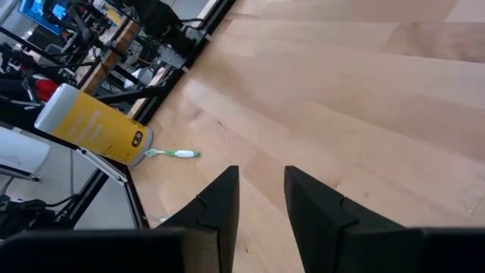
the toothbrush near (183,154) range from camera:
18.9 inches
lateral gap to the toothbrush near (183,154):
left: 4.9 inches
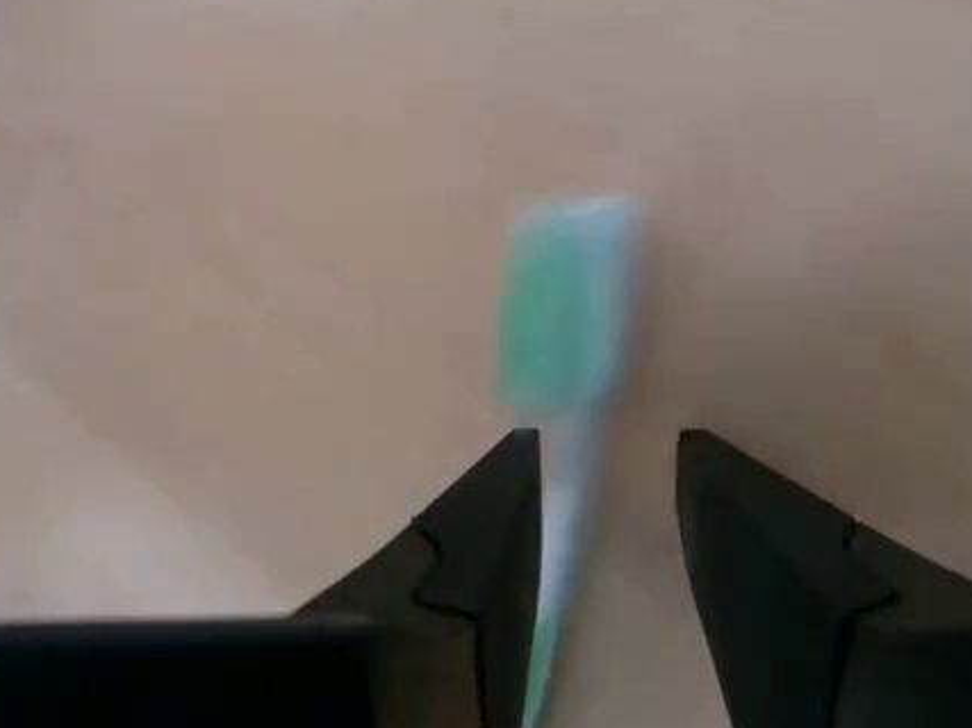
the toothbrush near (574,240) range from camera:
4.5 inches
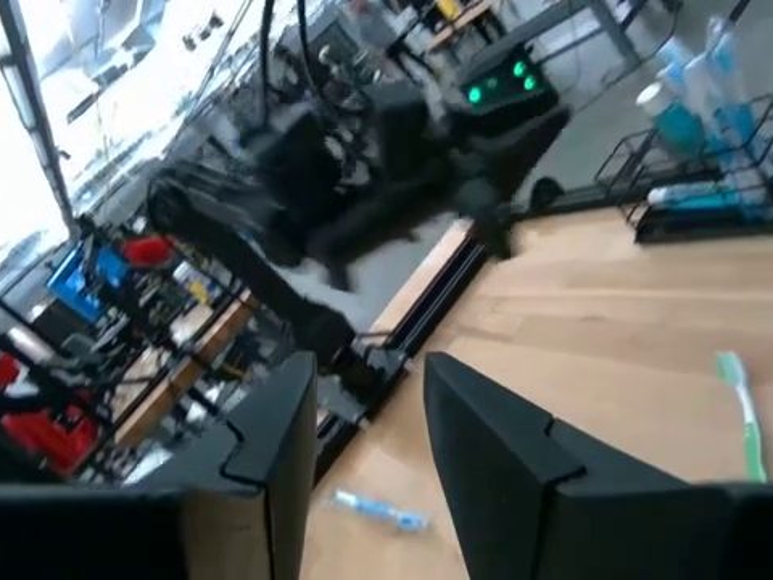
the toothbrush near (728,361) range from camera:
16.5 inches
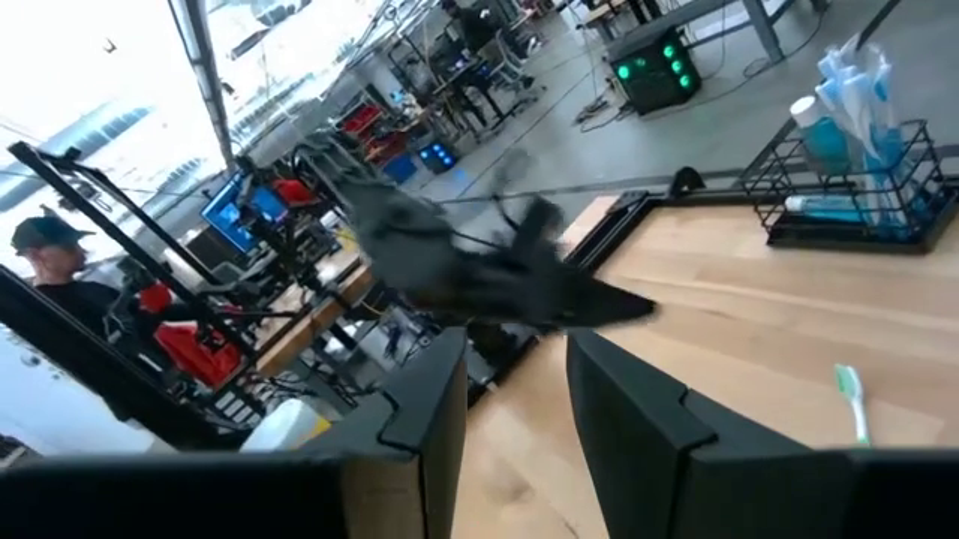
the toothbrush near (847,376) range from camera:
16.1 inches
